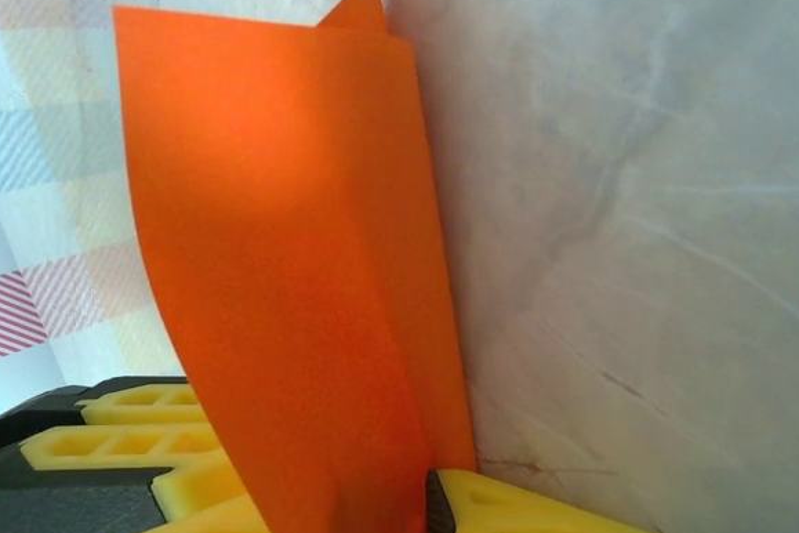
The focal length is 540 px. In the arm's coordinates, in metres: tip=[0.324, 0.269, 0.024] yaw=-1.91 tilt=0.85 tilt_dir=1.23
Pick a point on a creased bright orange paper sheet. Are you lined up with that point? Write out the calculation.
Creased bright orange paper sheet: pixel (279, 163)
Spot straight below the gripper: (440, 458)
Gap right in the image ≈ -0.003 m
Gap up in the image ≈ 0.058 m
Image right, in the arm's axes = (cos(yaw), sin(yaw)) = (cos(-1.91), sin(-1.91)) = (-0.333, -0.943)
Image up, in the arm's axes = (-sin(yaw), cos(yaw)) = (0.943, -0.333)
Move = gap right × image right + gap up × image up = -0.003 × (-0.333, -0.943) + 0.058 × (0.943, -0.333) = (0.056, -0.016) m
Target = tip + move = (0.324, 0.269) + (0.056, -0.016) = (0.380, 0.253) m
Distance to move = √(0.056² + (-0.016)²) = 0.058 m
Lined up (within 0.02 m)? 0.058 ≥ 0.02, so no
